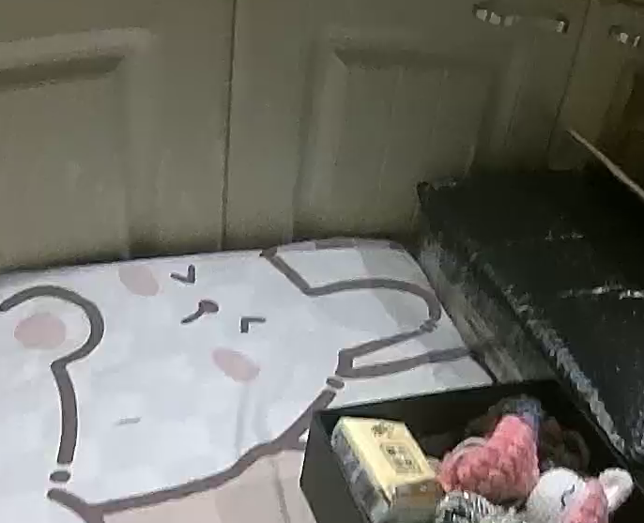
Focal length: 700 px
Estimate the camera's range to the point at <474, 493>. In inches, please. roughly 16 in
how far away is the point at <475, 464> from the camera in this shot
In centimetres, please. roughly 40 cm
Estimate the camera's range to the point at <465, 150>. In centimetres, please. roughly 71 cm
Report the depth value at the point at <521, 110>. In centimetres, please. roughly 70 cm
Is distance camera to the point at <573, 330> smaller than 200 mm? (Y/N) N
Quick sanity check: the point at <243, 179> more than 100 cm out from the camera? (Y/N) N
